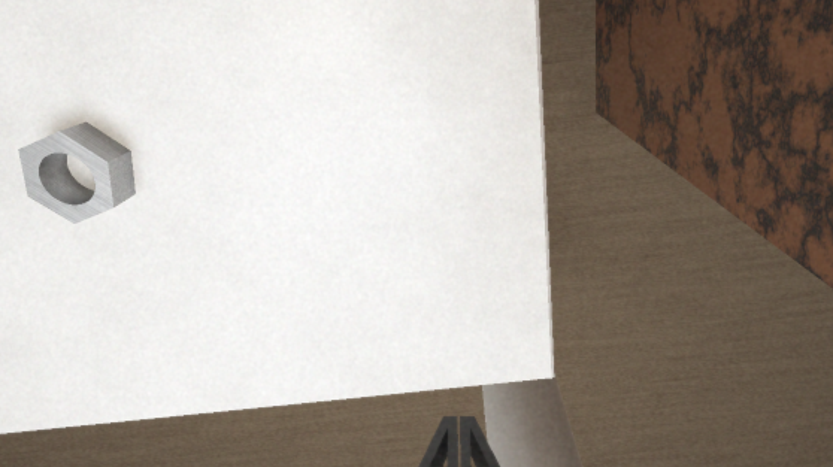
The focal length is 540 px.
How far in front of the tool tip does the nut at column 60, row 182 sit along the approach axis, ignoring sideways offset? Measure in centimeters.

12.3 centimetres.

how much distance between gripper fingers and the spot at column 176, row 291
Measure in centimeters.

20.6 centimetres.

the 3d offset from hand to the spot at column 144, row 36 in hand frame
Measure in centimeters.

Left: 13.9 centimetres, then up: 10.3 centimetres, then forward: 13.3 centimetres.

